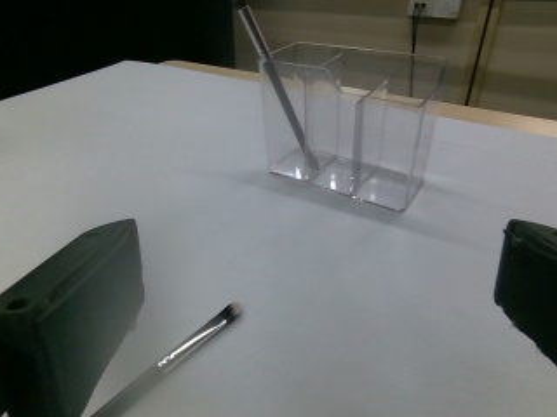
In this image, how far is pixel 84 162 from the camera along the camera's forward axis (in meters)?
0.37

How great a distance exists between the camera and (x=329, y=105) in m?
0.27

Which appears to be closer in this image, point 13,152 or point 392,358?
point 392,358

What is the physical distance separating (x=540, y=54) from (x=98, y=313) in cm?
156.9

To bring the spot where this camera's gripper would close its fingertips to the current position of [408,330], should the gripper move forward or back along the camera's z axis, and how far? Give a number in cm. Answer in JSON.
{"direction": "forward", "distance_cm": 8.8}

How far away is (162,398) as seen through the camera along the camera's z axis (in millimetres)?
178

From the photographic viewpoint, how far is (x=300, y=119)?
289 mm

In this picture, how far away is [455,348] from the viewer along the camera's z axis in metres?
0.19

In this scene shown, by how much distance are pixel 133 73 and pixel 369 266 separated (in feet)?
1.76

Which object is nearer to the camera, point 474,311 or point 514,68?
point 474,311

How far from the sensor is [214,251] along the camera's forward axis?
0.26 meters

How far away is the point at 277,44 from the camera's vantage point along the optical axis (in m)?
1.69

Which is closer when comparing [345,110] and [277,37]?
[345,110]

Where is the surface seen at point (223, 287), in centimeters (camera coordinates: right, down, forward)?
(-3.3, 4.9, 23.3)

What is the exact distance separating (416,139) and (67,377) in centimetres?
23.5

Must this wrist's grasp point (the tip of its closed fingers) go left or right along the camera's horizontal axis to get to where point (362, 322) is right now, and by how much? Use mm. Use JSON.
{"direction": "right", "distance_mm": 36}

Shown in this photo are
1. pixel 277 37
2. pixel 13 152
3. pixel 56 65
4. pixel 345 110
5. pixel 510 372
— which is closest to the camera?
pixel 510 372

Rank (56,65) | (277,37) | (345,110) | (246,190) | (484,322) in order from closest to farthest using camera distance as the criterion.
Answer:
1. (484,322)
2. (345,110)
3. (246,190)
4. (56,65)
5. (277,37)

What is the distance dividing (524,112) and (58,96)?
146.4 centimetres

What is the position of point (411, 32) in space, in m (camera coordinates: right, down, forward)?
(0.494, -0.655, 1.385)

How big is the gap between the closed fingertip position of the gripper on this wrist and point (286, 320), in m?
0.11

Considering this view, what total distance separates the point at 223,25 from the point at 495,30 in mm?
949

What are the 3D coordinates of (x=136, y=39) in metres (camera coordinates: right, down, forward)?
(-0.424, -0.508, 1.131)

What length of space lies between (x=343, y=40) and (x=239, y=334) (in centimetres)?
155.2

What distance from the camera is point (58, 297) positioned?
0.06m

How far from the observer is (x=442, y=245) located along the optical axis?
0.829ft

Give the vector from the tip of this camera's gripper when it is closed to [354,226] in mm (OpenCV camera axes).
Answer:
(44, 7, 161)
